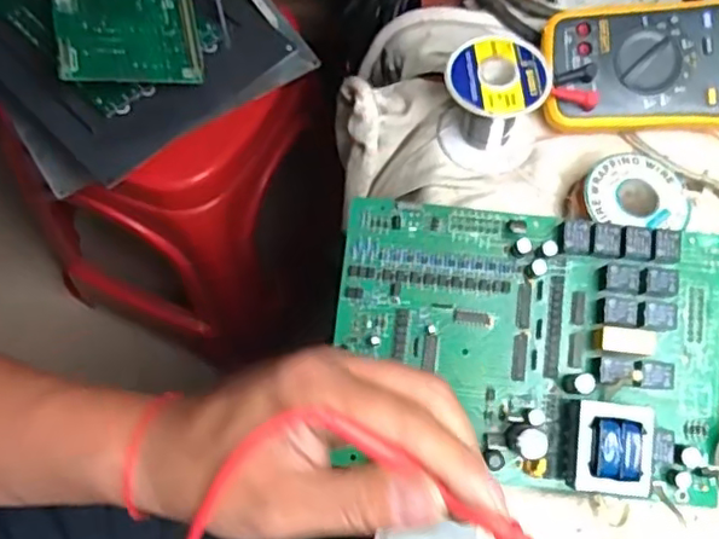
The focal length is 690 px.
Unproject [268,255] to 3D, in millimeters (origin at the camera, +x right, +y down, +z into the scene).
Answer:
(-113, -17, 866)

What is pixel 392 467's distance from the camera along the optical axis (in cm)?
24.8

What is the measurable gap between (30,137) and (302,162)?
0.283 m

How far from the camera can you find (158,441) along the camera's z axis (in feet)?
0.908

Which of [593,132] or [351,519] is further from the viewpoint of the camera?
[593,132]

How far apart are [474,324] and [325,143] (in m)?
0.441

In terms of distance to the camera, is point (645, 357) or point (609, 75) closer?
point (645, 357)

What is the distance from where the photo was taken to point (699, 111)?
45.6 centimetres

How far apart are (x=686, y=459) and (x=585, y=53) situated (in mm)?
268

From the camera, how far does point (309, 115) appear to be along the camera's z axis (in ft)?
2.571

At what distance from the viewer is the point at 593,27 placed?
1.518 feet

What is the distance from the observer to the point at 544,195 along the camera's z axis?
1.502 ft

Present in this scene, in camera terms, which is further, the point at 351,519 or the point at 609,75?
the point at 609,75

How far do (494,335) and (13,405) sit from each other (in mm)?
252

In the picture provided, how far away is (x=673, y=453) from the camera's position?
381 millimetres

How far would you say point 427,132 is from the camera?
489 millimetres

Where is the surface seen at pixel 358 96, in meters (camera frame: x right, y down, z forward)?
(-0.001, -0.119, 0.476)

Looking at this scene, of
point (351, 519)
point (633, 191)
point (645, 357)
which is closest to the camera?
point (351, 519)

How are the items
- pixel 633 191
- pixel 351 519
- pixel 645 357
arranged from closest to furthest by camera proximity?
pixel 351 519
pixel 645 357
pixel 633 191

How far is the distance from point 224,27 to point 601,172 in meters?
0.406

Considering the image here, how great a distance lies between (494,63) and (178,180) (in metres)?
0.379

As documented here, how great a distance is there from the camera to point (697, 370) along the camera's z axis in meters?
0.400

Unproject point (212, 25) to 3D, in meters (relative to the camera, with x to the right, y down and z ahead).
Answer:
(-0.141, -0.233, 0.666)
